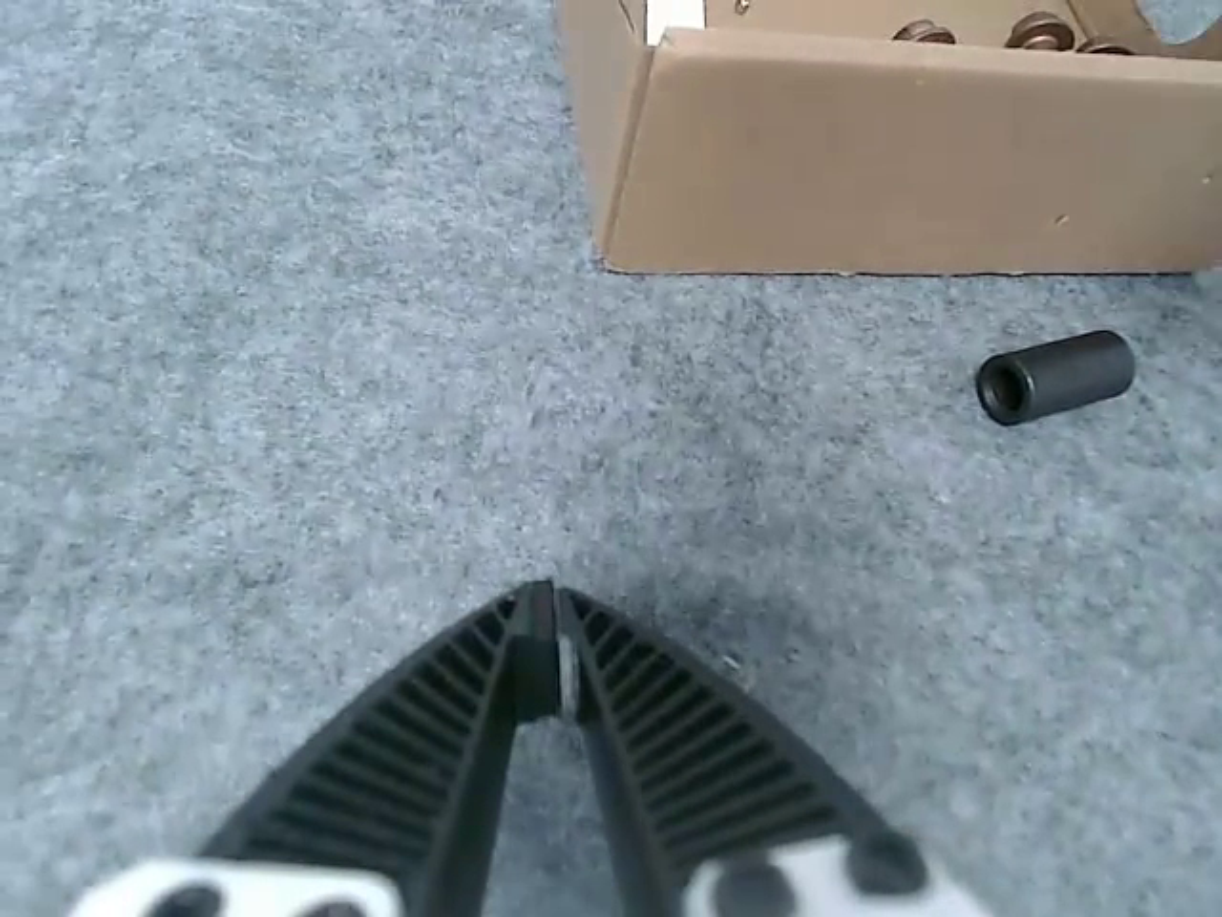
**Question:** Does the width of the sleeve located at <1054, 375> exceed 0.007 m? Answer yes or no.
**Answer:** Yes

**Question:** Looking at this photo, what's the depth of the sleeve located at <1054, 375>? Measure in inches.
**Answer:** It's about 8.5 in away.

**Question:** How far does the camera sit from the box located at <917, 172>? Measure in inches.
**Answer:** Around 8.2 in.

